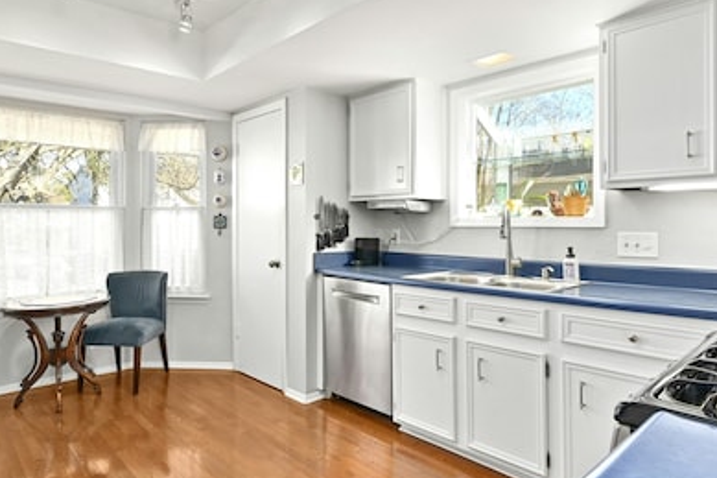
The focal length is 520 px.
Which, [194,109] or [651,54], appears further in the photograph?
[194,109]

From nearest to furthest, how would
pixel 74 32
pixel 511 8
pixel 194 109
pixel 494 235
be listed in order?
pixel 511 8 < pixel 74 32 < pixel 494 235 < pixel 194 109

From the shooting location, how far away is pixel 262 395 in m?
3.75

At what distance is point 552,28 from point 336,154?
1708 millimetres

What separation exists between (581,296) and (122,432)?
264cm

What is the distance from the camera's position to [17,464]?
258 centimetres

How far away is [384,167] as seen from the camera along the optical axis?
3.67 m

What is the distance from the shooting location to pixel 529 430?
253 cm

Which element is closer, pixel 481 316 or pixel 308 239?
pixel 481 316

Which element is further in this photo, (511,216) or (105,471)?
(511,216)

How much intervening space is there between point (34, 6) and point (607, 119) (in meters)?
3.11

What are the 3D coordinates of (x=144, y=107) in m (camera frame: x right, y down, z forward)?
(-1.71, -1.04, 3.97)

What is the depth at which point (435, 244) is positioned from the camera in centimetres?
379

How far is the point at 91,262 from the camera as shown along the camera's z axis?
4.03 m

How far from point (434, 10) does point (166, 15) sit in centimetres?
184

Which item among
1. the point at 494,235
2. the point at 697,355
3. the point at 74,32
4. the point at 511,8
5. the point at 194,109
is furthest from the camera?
the point at 194,109

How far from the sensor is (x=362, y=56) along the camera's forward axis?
9.88ft

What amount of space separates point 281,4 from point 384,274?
1763 mm

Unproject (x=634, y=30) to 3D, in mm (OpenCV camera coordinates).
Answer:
(1252, -956, 2480)

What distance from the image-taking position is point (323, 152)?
12.4 ft

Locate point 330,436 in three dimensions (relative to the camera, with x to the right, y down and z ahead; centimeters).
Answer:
(-18, 116, 306)

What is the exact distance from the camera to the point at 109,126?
4.08 m

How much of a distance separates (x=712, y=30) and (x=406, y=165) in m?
1.75
